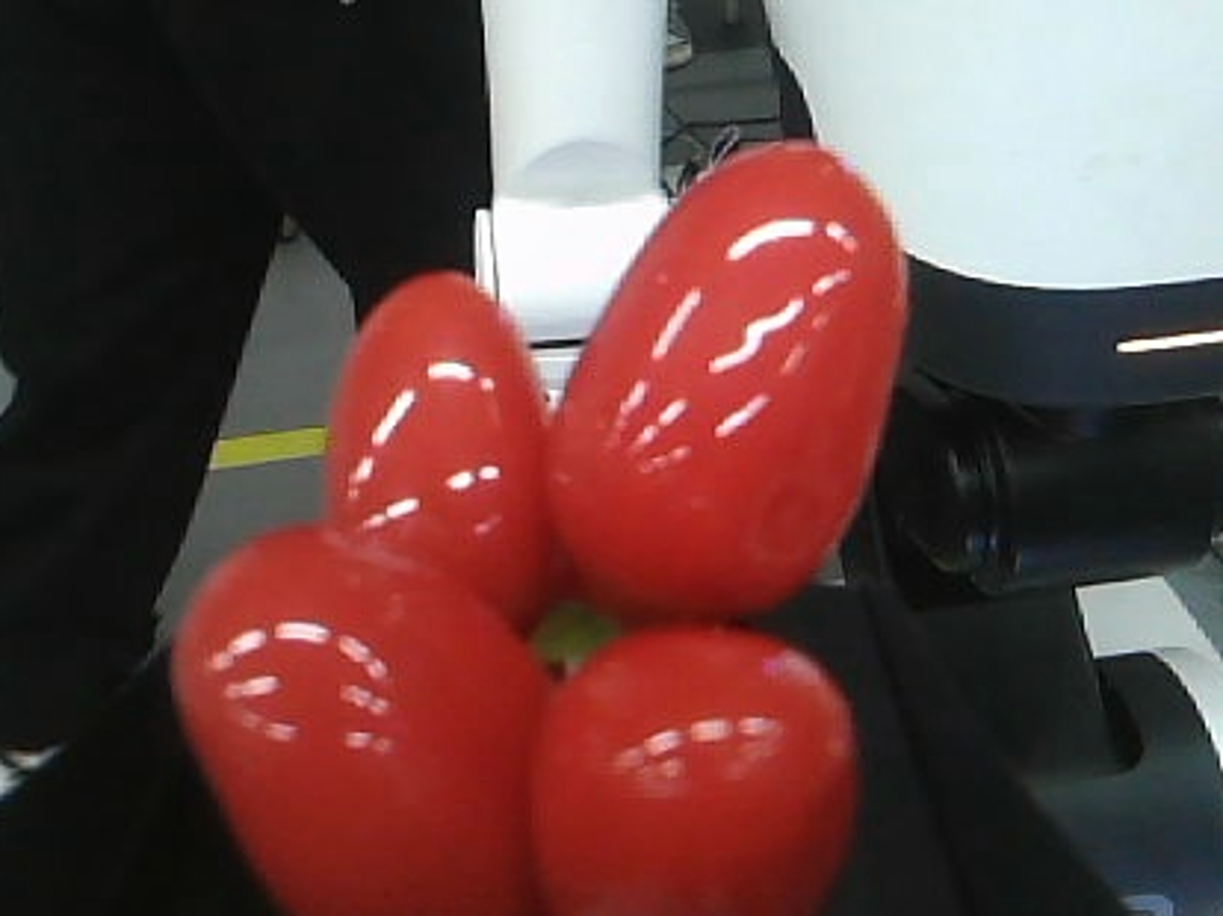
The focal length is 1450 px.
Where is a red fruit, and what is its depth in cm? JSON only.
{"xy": [355, 695], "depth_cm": 7.5}
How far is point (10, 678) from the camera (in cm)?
119.8
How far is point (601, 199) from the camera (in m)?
0.65
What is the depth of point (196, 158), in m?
0.96
